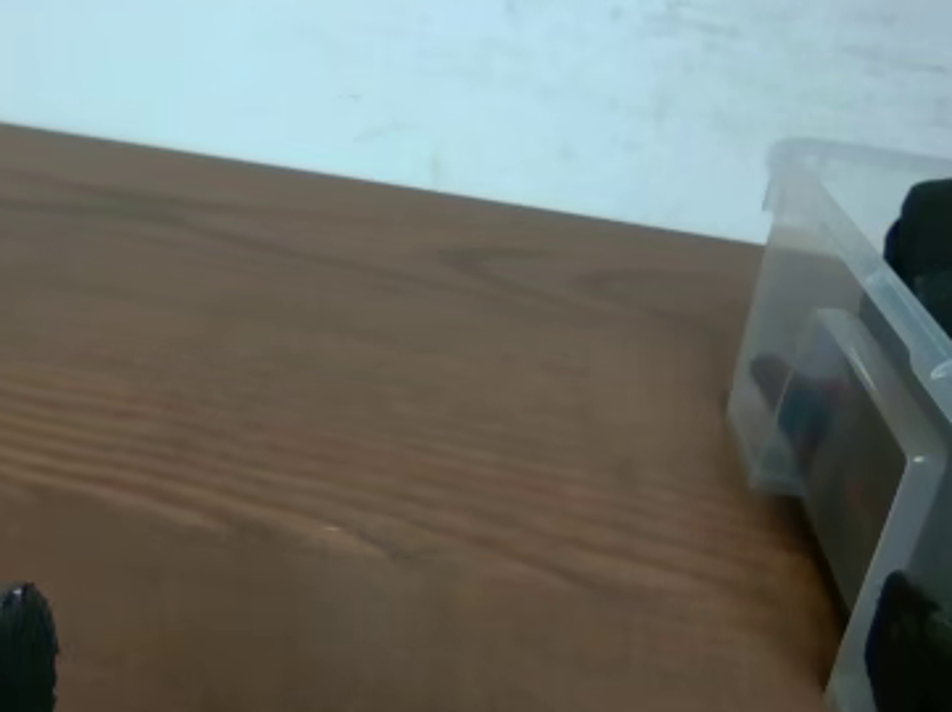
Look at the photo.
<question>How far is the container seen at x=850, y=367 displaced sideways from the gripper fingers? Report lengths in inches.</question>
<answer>Right: 5.6 in.</answer>
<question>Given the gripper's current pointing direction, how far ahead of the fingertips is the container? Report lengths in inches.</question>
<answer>7.5 in.</answer>
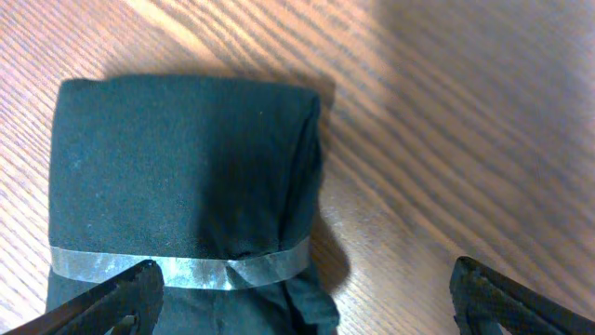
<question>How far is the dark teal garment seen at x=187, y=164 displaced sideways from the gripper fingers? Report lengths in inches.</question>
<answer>Left: 1.8 in.</answer>
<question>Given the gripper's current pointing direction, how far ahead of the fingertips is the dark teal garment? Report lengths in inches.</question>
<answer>1.6 in.</answer>
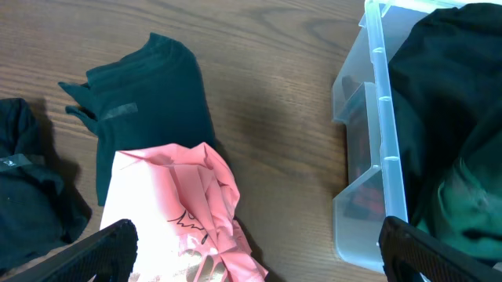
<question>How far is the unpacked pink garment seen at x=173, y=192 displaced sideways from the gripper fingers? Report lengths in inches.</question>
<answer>Left: 2.6 in.</answer>
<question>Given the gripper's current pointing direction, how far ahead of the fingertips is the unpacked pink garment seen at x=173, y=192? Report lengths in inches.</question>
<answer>4.0 in.</answer>
